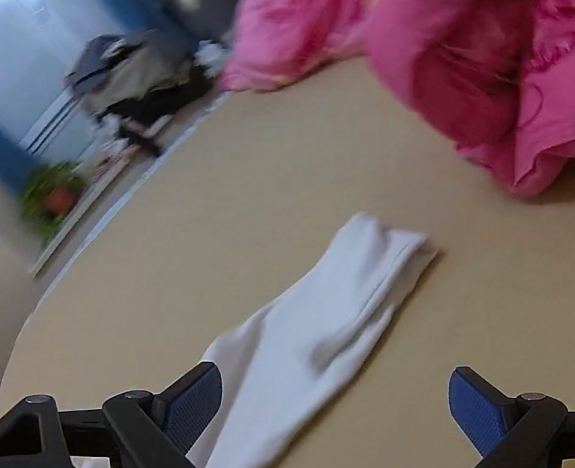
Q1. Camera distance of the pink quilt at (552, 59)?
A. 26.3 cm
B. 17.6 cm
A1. A

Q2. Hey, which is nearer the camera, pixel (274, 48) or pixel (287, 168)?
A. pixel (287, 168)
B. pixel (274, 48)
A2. A

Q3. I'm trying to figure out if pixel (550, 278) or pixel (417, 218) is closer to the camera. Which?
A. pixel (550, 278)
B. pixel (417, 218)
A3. A

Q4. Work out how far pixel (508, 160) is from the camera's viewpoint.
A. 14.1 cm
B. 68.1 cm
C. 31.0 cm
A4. C

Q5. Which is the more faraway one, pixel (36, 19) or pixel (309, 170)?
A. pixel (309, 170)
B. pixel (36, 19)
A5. B

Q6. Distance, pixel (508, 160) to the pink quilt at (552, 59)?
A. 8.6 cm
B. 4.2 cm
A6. A

